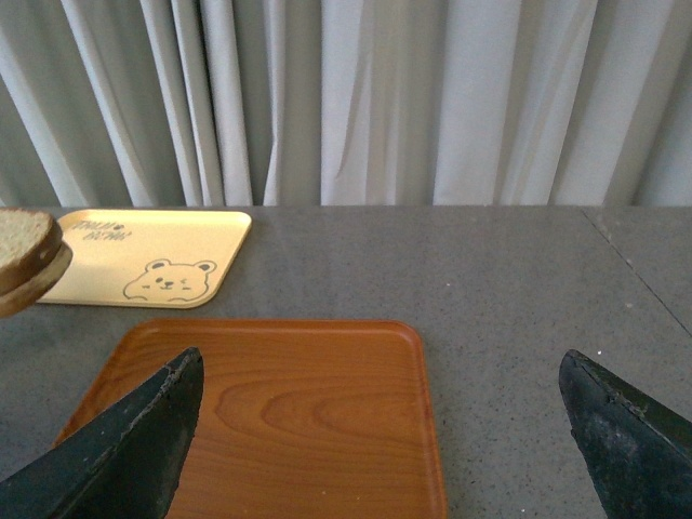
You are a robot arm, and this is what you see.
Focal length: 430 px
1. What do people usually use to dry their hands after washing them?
A towel
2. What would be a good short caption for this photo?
Gripper over a tabletop with a brown tray
3. What's the depth to the curtain seen at (380,97)? Report lengths in mm. No need to be exact.
601mm
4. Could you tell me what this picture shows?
A brown wooden-looking tray and a yellow board with a bear drawing sit on a dark grey surface in front of pale curtains, with a sandwich-like item at the left edge and two dark gripper fingers in the foreground.
5. Which one is deeper in the image, the surface at (119,313) or the surface at (418,64)?
the surface at (418,64)
6. How far does the surface at (244,65) lie from the point of view of this shot? Report lengths in mm. No need to be exact.
606mm
7. Are the camera and the surface at (200,35) separated by more than 400mm?
yes
